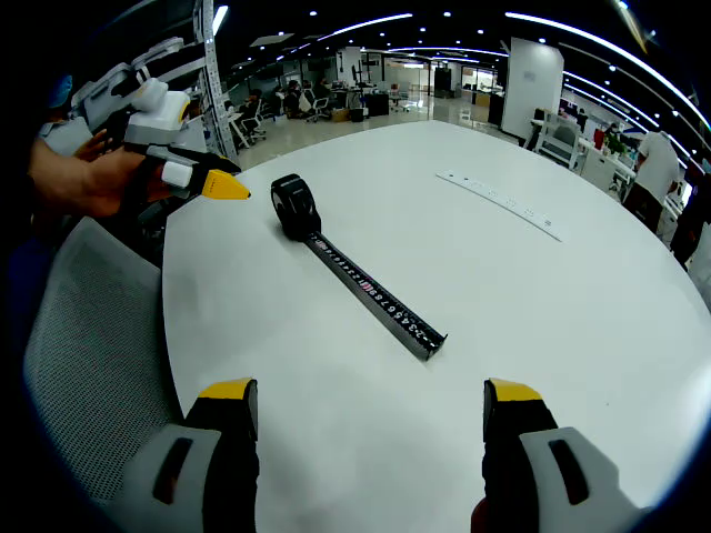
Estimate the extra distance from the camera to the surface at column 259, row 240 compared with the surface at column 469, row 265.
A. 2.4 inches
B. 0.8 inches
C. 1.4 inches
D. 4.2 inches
A
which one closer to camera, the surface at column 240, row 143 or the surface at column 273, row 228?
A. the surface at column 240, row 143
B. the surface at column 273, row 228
B
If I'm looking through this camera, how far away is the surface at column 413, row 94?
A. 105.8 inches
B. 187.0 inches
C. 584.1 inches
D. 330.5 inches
B
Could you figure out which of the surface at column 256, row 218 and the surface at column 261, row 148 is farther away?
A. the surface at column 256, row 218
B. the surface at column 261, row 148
B
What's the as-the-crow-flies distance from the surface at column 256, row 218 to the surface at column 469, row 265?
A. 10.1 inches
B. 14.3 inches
B
